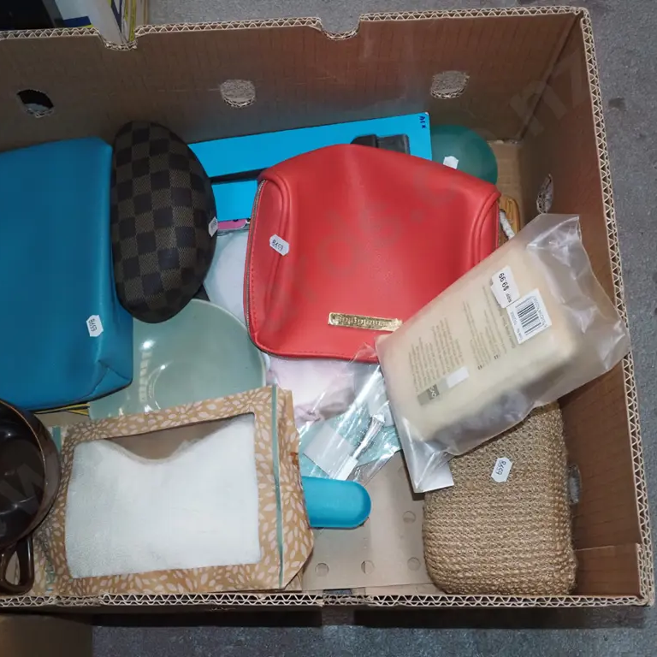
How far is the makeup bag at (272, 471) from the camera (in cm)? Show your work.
Edges: (35, 534), (313, 534)
True span ≈ 21.4 cm
Apparent span = 313 - 35 = 278 px
Focal length ≈ 910 px
Distance = focal length * true span / apparent span = 910 * 21.4 / 278 = 70.1 cm
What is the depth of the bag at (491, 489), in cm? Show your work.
Edges: (551, 403), (551, 595)
True span ≈ 14.7 cm
Apparent span = 595 - 403 = 192 px
Distance = focal length * true span / apparent span = 910 * 14.7 / 192 = 69.7 cm
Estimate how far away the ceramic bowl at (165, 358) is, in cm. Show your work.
Edges: (88, 408), (265, 369)
True span ≈ 15.0 cm
Apparent span = sqrt((265 - 88)^2 + (408 - 369)^2) = 181 px
Distance = focal length * true span / apparent span = 910 * 15.0 / 181 = 75.4 cm
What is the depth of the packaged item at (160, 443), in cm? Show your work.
Edges: (36, 531), (312, 531)
True span ≈ 21.2 cm
Apparent span = 312 - 36 = 276 px
Distance = focal length * true span / apparent span = 910 * 21.2 / 276 = 69.9 cm
